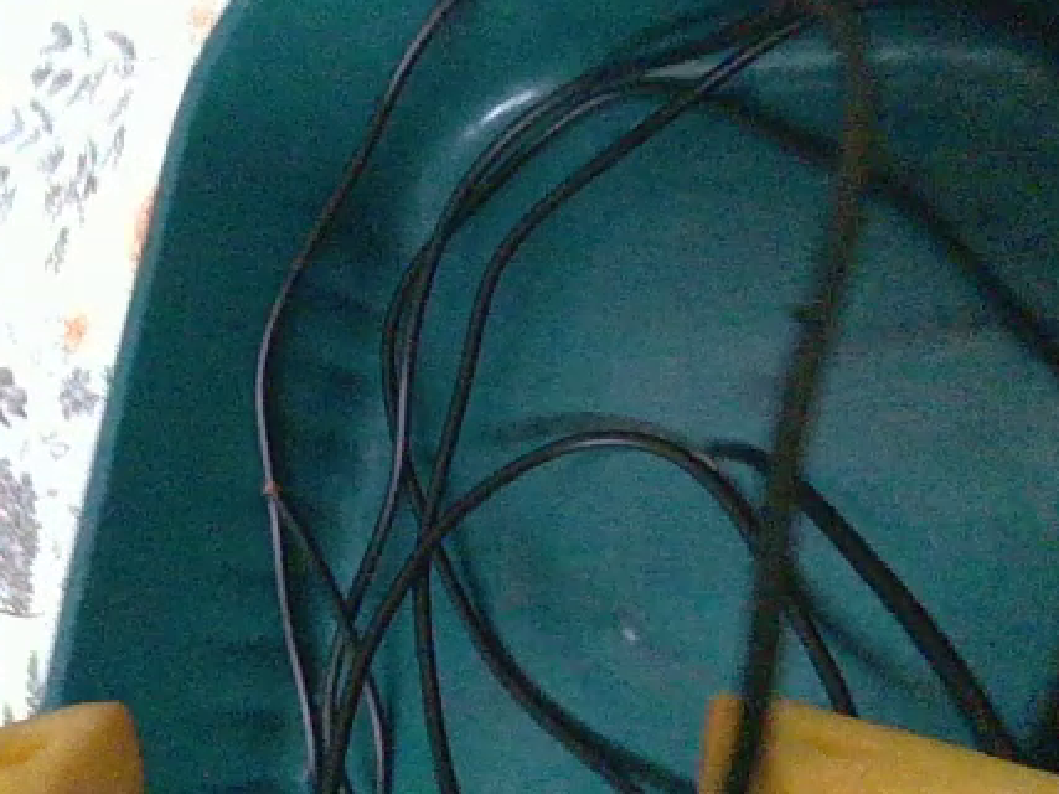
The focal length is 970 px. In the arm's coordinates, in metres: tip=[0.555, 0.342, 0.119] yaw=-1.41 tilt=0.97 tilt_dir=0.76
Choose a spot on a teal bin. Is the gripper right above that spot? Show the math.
Teal bin: at (179, 408)
Spot straight below the gripper: (759, 720)
Error right in the image ≈ -0.088 m
Error up in the image ≈ 0.060 m
Image right, in the arm's axes = (cos(yaw), sin(yaw)) = (cos(-1.41), sin(-1.41)) = (0.160, -0.987)
Image up, in the arm's axes = (-sin(yaw), cos(yaw)) = (0.987, 0.160)
Move = error right × image right + error up × image up = -0.088 × (0.160, -0.987) + 0.060 × (0.987, 0.160) = (0.045, 0.096) m
Target = tip + move = (0.555, 0.342) + (0.045, 0.096) = (0.600, 0.438) m
Length of the move = √(0.045² + 0.096²) = 0.106 m
Lined up (within 0.02 m)? 0.106 ≥ 0.02, so no
